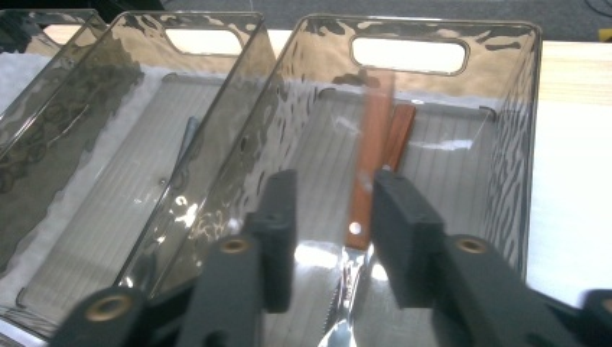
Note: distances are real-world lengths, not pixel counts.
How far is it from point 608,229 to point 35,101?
0.44 m

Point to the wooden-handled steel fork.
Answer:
(370, 169)

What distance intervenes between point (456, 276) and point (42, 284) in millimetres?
320

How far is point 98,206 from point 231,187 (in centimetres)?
17.3

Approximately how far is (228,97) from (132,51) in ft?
0.58

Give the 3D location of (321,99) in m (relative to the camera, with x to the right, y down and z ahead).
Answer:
(0.015, -0.069, 0.292)

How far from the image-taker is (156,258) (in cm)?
17.9

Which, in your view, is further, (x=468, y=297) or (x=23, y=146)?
(x=23, y=146)

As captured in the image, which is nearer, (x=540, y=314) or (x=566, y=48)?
(x=540, y=314)

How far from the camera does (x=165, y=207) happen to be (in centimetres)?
18.0

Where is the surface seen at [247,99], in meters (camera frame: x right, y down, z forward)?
(-0.045, -0.058, 0.245)

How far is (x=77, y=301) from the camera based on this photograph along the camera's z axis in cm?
24.1

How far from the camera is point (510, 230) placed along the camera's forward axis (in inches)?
6.03

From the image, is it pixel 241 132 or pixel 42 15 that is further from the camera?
pixel 42 15

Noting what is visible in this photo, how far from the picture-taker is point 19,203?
244 mm

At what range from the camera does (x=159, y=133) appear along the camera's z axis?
31.3 centimetres

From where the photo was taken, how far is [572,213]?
205 mm

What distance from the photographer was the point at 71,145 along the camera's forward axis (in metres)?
0.28
